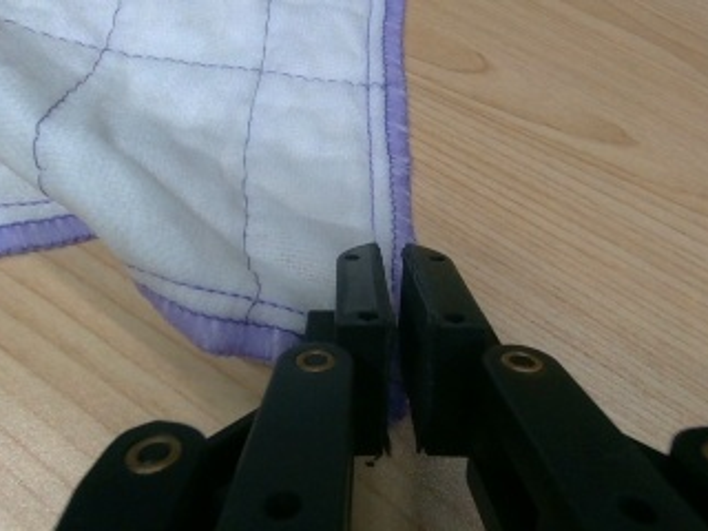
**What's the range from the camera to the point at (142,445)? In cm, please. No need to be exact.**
6 cm

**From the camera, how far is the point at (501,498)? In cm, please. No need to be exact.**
7 cm

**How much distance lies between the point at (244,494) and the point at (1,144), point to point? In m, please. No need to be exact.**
0.09 m

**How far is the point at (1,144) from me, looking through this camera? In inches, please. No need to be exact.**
4 in

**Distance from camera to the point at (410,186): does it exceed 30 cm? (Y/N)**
N

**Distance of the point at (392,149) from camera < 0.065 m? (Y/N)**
N

